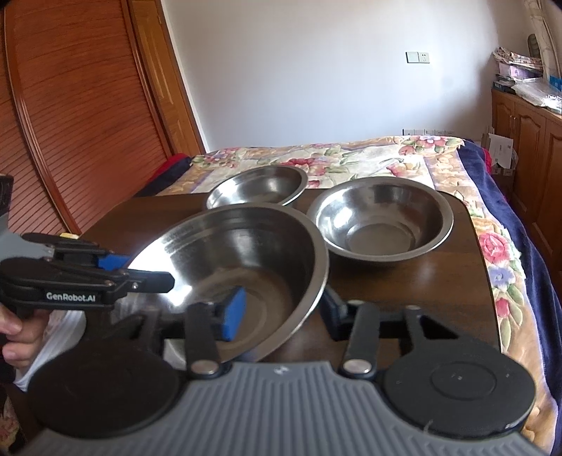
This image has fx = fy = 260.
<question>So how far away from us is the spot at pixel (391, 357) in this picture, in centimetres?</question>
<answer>14.5 centimetres</answer>
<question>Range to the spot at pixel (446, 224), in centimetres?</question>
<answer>18.3 centimetres</answer>
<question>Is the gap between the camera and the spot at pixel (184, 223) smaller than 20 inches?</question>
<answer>yes</answer>
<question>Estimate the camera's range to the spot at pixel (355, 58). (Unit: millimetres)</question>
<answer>1503 millimetres</answer>
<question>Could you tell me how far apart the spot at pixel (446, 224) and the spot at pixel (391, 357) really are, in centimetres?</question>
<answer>11.5 centimetres</answer>
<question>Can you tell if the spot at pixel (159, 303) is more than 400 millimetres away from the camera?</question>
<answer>no</answer>
